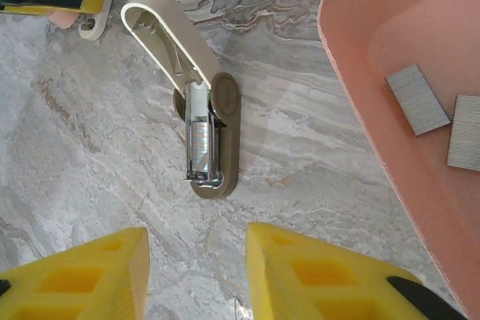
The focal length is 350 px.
- How far forward, along the gripper's axis, is the salmon-pink tray at 372,28 from the tips of the jaws? Use a full sentence.
- Projected onto the approach axis, the distance from the fingertips to the salmon-pink tray at 372,28 comes to 8.2 centimetres.
- How far forward, along the gripper's axis, is the stapler at 174,45 from the tips of the jaws? Use a full sentence.
- Projected onto the approach axis, the distance from the fingertips to the stapler at 174,45 comes to 9.8 centimetres.
- Homework: in the wrist camera image, how far above or below the gripper axis is the stapler at 174,45? Use a full sentence.
- In the gripper's frame, the stapler at 174,45's up/down displacement from the approach line is 2.7 centimetres up.
- Give the two-axis move, ignoring depth, that centers the gripper on the salmon-pink tray at 372,28. Use a full sentence.
- The lateral and vertical move bringing the gripper in line with the salmon-pink tray at 372,28 is 7.7 centimetres right and 3.9 centimetres up.
